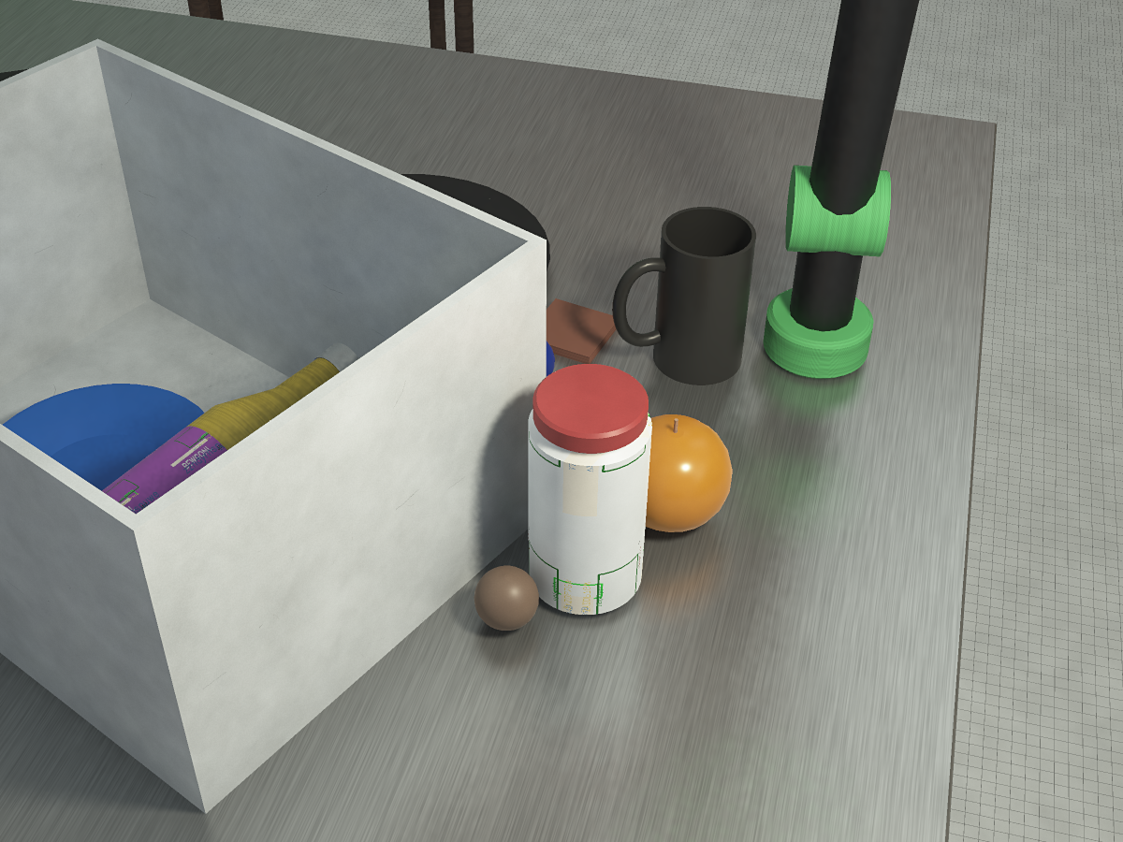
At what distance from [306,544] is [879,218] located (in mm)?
473

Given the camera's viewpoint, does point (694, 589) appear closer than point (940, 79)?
Yes

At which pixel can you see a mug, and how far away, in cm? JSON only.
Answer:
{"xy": [695, 295], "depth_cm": 103.5}

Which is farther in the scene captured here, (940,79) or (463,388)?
(940,79)

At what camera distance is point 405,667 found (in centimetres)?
88.1

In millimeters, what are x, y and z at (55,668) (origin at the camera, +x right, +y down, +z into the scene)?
(-289, 141, 834)

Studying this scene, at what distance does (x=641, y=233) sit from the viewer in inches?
48.82

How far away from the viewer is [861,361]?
109.7cm

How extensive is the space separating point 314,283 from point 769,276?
393mm

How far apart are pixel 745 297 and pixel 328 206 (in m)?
0.31

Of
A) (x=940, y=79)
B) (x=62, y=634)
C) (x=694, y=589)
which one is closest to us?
(x=62, y=634)

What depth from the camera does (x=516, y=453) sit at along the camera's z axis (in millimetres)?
915

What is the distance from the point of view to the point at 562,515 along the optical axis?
855 millimetres

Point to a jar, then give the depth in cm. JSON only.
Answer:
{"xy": [588, 487], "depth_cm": 83.6}

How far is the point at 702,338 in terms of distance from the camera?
41.67 inches

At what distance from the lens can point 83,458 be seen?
1.01 m

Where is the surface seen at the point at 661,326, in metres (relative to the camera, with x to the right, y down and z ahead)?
(0.073, -0.070, 1.076)

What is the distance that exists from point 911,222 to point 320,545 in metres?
0.68

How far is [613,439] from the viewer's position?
2.685ft
